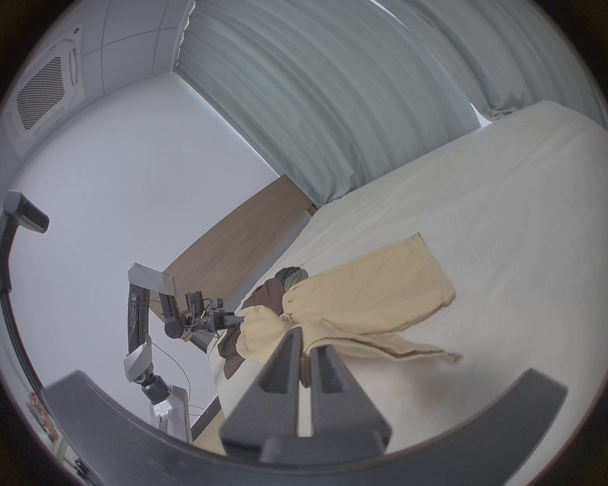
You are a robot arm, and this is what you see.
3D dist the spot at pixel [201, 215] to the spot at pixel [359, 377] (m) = 1.26
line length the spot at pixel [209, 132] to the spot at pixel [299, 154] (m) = 0.89
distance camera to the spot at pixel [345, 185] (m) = 1.27
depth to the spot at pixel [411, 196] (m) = 0.56
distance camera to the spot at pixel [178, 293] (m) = 0.82
